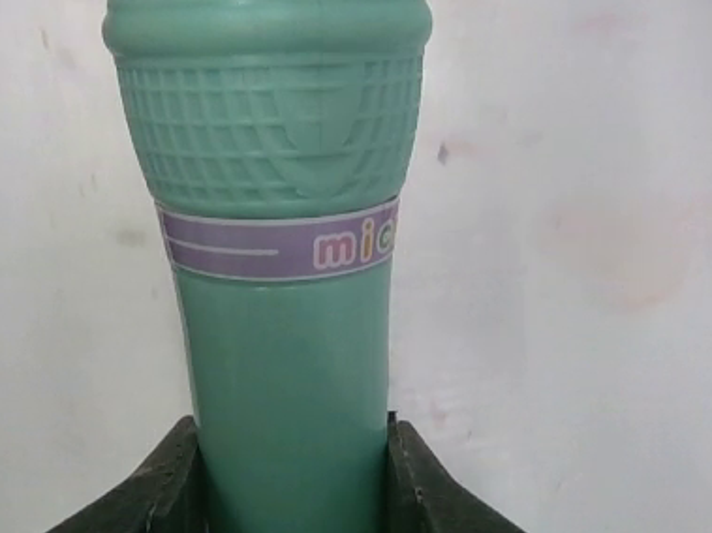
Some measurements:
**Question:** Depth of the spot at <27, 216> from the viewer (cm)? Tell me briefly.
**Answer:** The z-distance from the camera to the spot at <27, 216> is 24.1 cm.

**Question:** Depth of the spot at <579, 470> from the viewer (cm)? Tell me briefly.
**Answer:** The z-distance from the camera to the spot at <579, 470> is 24.4 cm.

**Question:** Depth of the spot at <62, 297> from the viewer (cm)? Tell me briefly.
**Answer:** The z-distance from the camera to the spot at <62, 297> is 23.9 cm.

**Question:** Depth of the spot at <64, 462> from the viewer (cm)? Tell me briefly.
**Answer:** The z-distance from the camera to the spot at <64, 462> is 23.5 cm.

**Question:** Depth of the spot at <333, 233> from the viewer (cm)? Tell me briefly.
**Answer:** The z-distance from the camera to the spot at <333, 233> is 9.7 cm.

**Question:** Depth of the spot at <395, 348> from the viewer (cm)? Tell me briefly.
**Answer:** The z-distance from the camera to the spot at <395, 348> is 24.4 cm.

